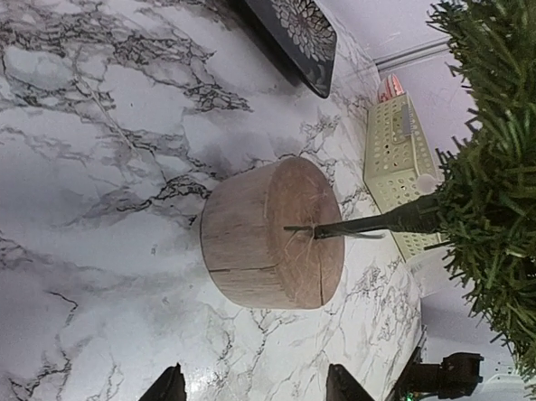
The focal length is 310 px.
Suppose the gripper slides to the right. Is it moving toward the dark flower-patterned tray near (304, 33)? Yes.
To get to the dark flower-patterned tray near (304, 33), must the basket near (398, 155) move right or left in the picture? Left.
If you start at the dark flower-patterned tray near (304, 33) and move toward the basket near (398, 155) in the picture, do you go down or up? Down.
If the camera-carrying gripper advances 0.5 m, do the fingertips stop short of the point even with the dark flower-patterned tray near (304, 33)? No.
